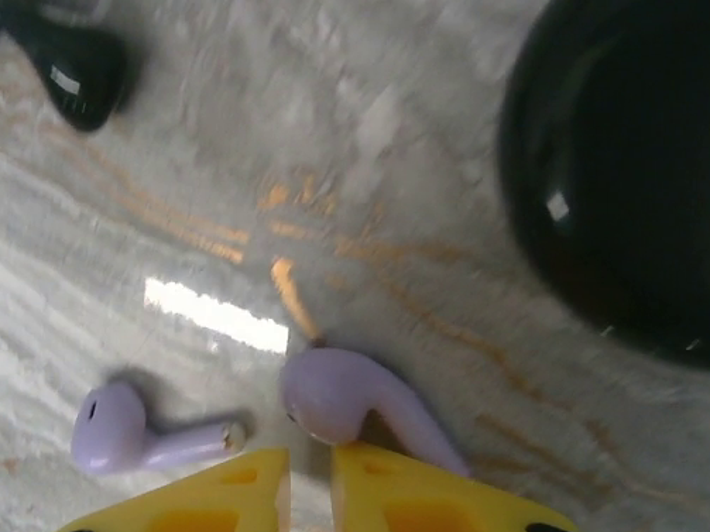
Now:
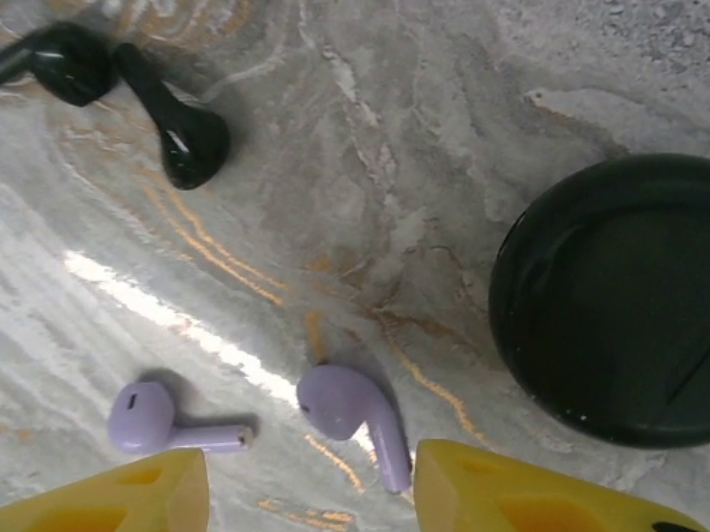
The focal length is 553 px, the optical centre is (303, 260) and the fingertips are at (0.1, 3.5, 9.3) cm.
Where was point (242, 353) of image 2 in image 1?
[211, 332]
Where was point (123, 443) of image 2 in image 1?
[90, 462]
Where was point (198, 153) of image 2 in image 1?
[91, 84]
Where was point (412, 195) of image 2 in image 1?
[373, 72]
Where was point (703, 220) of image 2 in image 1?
out of view
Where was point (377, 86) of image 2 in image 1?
out of view
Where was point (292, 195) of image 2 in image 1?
[223, 112]
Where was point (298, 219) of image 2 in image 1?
[237, 142]
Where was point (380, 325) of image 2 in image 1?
[369, 263]
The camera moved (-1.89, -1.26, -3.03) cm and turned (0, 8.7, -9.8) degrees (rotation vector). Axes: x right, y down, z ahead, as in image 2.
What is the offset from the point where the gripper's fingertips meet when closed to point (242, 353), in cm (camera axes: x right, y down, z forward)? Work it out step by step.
Same point in image 1: (211, 332)
Lens distortion: small
Corrected for the turn = (211, 332) rotated by (0, -8.7, 9.8) degrees = (111, 310)
Shift in x = 111 - 242 = -131 px
Pixels from centre = 111 - 303 = -192 px
Depth = (focal length * move right - pixels from centre * move ahead) / shift = (553 * (-1.89) - (-192) * (-3.03)) / (-131) = (-1045.17 - 581.76) / (-131) = -1626.93 / (-131) = 12.4 cm
Right of the camera = (x - centre x) * depth / focal length = (242 - 303) * 12.4 / 553 = -1.4 cm
Down from the camera = (y - centre y) * depth / focal length = (353 - 260) * 12.4 / 553 = 2.1 cm
From the fingertips = (right, down, depth) - fingertips = (-1.4, 2.1, 12.4) - (0.1, 3.5, 9.3) = (-1.5, -1.4, 3.1) cm
Between the fingers? no
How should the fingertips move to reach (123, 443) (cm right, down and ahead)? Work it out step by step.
Same point in image 1: (90, 462)
Lens distortion: small
Corrected for the turn = (90, 462) rotated by (0, -8.7, 9.8) degrees = (-48, 428)
Shift in x = -48 - 123 = -171 px
Pixels from centre = -48 - 303 = -351 px
Depth = (focal length * move right - pixels from centre * move ahead) / shift = (553 * (-1.89) - (-351) * (-3.03)) / (-171) = (-1045.17 - 1063.53) / (-171) = -2108.7 / (-171) = 12.3 cm
Right of the camera = (x - centre x) * depth / focal length = (123 - 303) * 12.3 / 553 = -4.0 cm
Down from the camera = (y - centre y) * depth / focal length = (443 - 260) * 12.3 / 553 = 4.1 cm
From the fingertips = (right, down, depth) - fingertips = (-4.0, 4.1, 12.3) - (0.1, 3.5, 9.3) = (-4.1, 0.6, 3.0) cm
Between the fingers? no
